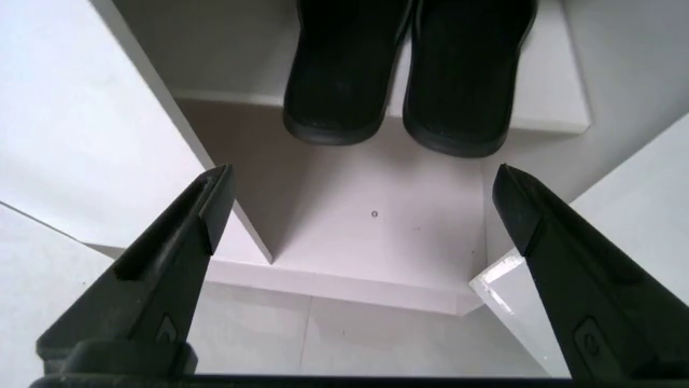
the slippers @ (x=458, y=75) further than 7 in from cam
Yes.
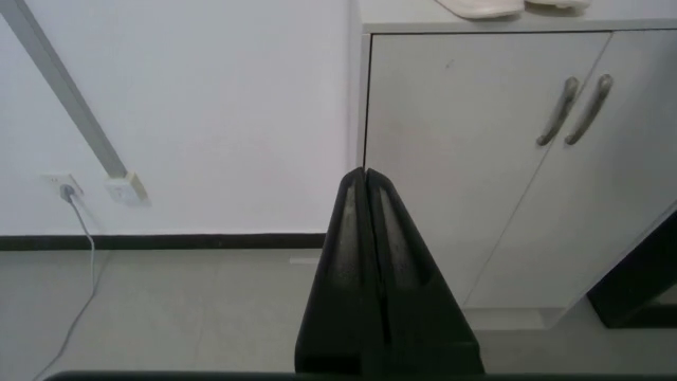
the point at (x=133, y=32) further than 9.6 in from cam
Yes.
